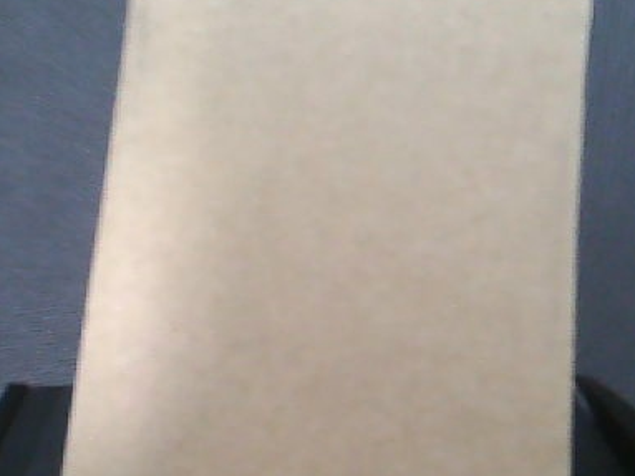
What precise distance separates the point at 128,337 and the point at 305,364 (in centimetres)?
1.7

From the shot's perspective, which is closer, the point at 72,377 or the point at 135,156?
the point at 135,156

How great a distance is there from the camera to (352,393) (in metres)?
0.08

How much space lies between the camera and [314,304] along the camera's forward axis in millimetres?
78

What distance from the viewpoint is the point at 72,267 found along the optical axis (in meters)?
0.26

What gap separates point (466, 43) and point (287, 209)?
24mm

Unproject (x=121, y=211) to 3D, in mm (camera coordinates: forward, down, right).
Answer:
(80, -3, -19)

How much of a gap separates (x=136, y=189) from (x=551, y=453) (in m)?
0.05

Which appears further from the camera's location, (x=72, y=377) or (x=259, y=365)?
(x=72, y=377)

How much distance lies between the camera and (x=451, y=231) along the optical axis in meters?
0.08

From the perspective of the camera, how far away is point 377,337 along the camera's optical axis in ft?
0.26

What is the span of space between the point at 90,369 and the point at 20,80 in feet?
0.71

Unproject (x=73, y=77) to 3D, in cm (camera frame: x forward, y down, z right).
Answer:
(27.2, -5.4, -8.2)

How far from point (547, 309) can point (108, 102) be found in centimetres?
21.8

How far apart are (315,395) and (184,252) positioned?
0.061 ft

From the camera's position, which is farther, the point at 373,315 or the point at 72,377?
the point at 72,377

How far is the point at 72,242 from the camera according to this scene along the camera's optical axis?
0.867ft

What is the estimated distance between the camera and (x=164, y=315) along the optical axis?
0.257 feet

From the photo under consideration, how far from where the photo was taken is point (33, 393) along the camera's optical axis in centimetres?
10.0

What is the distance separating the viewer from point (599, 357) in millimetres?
255

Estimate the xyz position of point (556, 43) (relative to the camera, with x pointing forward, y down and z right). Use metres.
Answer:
(0.081, -0.019, 0.023)
